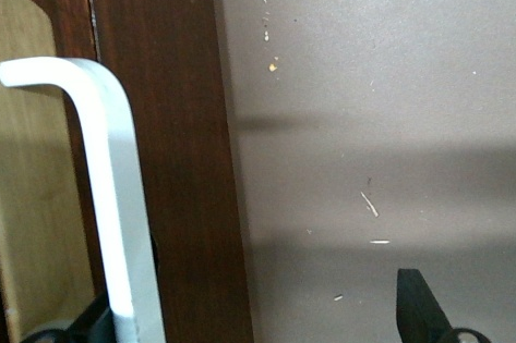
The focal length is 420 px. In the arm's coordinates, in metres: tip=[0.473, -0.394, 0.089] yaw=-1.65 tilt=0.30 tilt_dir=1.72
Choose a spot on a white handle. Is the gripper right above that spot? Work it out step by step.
White handle: at (111, 179)
Spot straight below the gripper: (330, 196)
Error right in the picture ~ -0.025 m
Error up in the picture ~ 0.054 m
Picture right, in the arm's axes = (cos(yaw), sin(yaw)) = (cos(-1.65), sin(-1.65)) = (-0.079, -0.997)
Picture up, in the arm's axes = (-sin(yaw), cos(yaw)) = (0.997, -0.079)
Move = error right * picture right + error up * picture up = -0.025 * (-0.079, -0.997) + 0.054 * (0.997, -0.079) = (0.056, 0.021) m
Goal = tip + move = (0.473, -0.394) + (0.056, 0.021) = (0.529, -0.373) m
Length of the move = sqrt(0.056**2 + 0.021**2) = 0.060 m
Lined up (within 0.02 m)? 0.060 >= 0.02, so no
